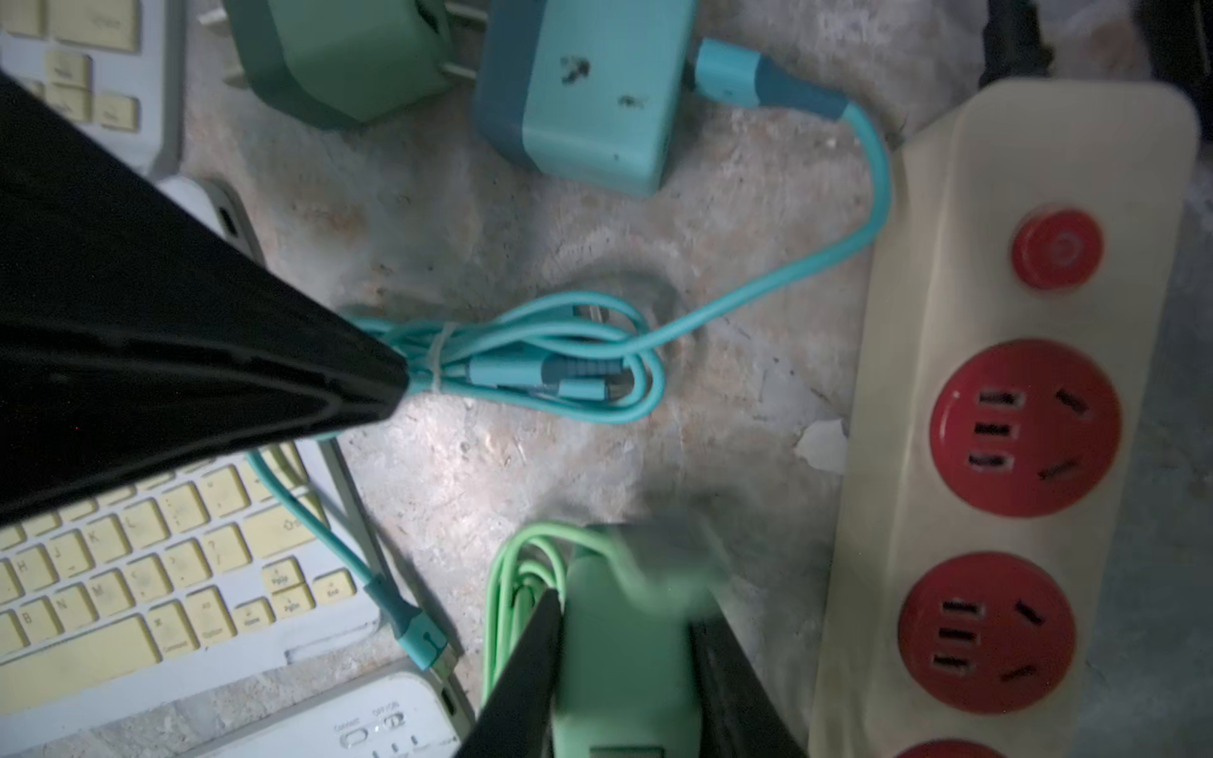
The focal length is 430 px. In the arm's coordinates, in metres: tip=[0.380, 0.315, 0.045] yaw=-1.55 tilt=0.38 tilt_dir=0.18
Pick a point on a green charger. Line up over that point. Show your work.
Green charger: at (624, 670)
Spot straight below the gripper: (619, 617)
Offset right in the image ≈ 0.002 m
Offset up in the image ≈ 0.004 m
Image right, in the arm's axes = (cos(yaw), sin(yaw)) = (cos(-1.55), sin(-1.55)) = (0.021, -1.000)
Image up, in the arm's axes = (-sin(yaw), cos(yaw)) = (1.000, 0.021)
Move = offset right × image right + offset up × image up = 0.002 × (0.021, -1.000) + 0.004 × (1.000, 0.021) = (0.004, -0.002) m
Goal = tip + move = (0.380, 0.315) + (0.004, -0.002) = (0.384, 0.313) m
Length of the move = √(0.004² + (-0.002)²) = 0.004 m
Lined up already (within 0.02 m)? 0.004 < 0.02, so yes
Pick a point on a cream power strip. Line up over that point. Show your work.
Cream power strip: at (1023, 165)
Spot straight below the gripper: (619, 617)
Offset right in the image ≈ 0.082 m
Offset up in the image ≈ 0.091 m
Image right, in the arm's axes = (cos(yaw), sin(yaw)) = (cos(-1.55), sin(-1.55)) = (0.021, -1.000)
Image up, in the arm's axes = (-sin(yaw), cos(yaw)) = (1.000, 0.021)
Move = offset right × image right + offset up × image up = 0.082 × (0.021, -1.000) + 0.091 × (1.000, 0.021) = (0.093, -0.080) m
Goal = tip + move = (0.380, 0.315) + (0.093, -0.080) = (0.473, 0.235) m
Length of the move = √(0.093² + (-0.080)²) = 0.123 m
Lined up already (within 0.02 m)? 0.123 ≥ 0.02, so no
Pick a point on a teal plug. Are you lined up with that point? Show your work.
Teal plug: at (419, 640)
Spot straight below the gripper: (619, 617)
Offset right in the image ≈ -0.068 m
Offset up in the image ≈ -0.034 m
Image right, in the arm's axes = (cos(yaw), sin(yaw)) = (cos(-1.55), sin(-1.55)) = (0.021, -1.000)
Image up, in the arm's axes = (-sin(yaw), cos(yaw)) = (1.000, 0.021)
Move = offset right × image right + offset up × image up = -0.068 × (0.021, -1.000) + (-0.034) × (1.000, 0.021) = (-0.035, 0.067) m
Goal = tip + move = (0.380, 0.315) + (-0.035, 0.067) = (0.345, 0.382) m
Length of the move = √((-0.035)² + 0.067²) = 0.076 m
Lined up (within 0.02 m)? 0.076 ≥ 0.02, so no
